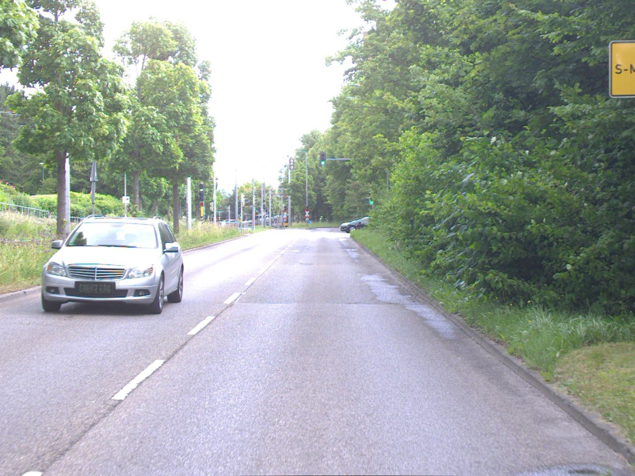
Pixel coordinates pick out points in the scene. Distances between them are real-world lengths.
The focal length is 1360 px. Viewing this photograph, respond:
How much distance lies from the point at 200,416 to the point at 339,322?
926 centimetres

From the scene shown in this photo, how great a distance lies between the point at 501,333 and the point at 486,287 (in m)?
3.24

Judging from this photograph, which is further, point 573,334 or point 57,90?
point 57,90

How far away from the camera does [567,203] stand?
635 inches

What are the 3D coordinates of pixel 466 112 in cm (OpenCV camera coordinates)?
(244, -204, 2232)

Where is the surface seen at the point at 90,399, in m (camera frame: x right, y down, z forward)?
(-1.84, 1.29, 11.01)

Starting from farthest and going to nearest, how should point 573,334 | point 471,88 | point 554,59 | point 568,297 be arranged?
point 471,88
point 554,59
point 568,297
point 573,334

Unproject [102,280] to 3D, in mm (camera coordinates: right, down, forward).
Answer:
(-3219, 634, 20429)

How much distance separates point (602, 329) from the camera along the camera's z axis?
46.3 feet

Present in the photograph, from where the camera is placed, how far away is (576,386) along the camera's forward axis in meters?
11.2

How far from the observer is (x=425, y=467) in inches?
323

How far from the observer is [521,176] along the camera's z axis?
17525 mm

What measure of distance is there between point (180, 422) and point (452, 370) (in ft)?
13.9

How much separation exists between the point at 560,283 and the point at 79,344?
243 inches

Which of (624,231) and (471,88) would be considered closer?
(624,231)

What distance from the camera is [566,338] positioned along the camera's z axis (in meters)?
13.5

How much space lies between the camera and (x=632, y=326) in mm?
14938

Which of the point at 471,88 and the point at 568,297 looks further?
the point at 471,88

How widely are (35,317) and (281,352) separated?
5304mm

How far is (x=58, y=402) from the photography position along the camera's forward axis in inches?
429

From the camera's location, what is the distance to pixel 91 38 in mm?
34152

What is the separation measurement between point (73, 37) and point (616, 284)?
21.2 metres

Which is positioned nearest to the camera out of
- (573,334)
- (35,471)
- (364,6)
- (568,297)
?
(35,471)
